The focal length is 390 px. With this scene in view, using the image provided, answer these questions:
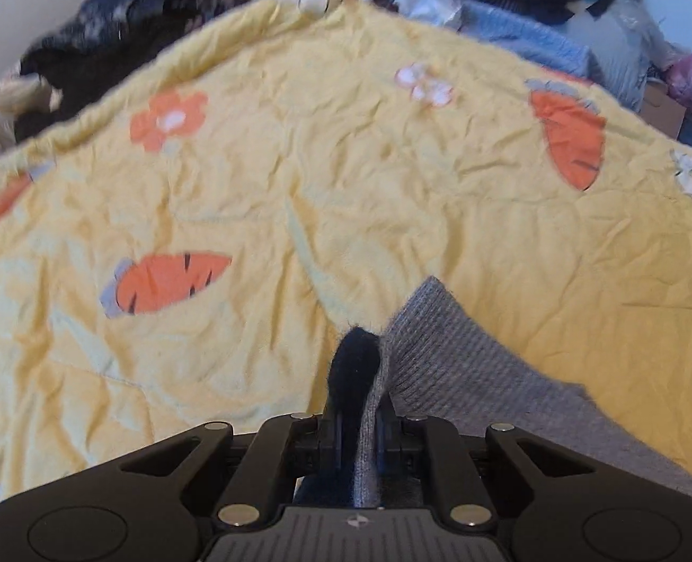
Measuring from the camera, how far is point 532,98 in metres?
0.368

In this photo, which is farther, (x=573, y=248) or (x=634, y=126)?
(x=634, y=126)

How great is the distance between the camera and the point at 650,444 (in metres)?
0.177

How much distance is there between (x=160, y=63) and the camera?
1.310 ft

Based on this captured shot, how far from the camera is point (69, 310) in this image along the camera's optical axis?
0.780 ft

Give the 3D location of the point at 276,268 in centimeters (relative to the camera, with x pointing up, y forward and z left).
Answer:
(0.8, 25.1, 4.4)

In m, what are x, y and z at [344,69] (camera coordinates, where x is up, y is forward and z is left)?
(0.230, 0.386, 0.003)

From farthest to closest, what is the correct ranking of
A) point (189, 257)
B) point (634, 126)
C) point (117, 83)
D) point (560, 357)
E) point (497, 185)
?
point (117, 83) → point (634, 126) → point (497, 185) → point (189, 257) → point (560, 357)

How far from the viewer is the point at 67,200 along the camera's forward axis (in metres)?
0.302

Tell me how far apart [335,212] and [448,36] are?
0.369 meters

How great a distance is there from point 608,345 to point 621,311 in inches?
1.29

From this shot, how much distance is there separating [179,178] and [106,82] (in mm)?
271

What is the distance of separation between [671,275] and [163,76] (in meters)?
0.567

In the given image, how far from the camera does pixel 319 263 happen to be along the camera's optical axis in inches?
9.94

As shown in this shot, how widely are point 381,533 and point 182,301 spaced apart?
220mm

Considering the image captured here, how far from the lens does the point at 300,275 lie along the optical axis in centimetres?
24.8

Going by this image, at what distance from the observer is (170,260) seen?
0.847 ft

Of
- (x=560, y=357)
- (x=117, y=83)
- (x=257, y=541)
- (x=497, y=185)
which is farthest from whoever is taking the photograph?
(x=117, y=83)

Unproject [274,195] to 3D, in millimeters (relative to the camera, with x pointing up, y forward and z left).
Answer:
(64, 288, 54)

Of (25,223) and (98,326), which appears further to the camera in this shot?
(25,223)

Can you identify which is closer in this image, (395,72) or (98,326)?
(98,326)

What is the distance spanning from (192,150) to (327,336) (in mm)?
225

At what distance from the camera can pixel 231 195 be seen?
29.2 cm
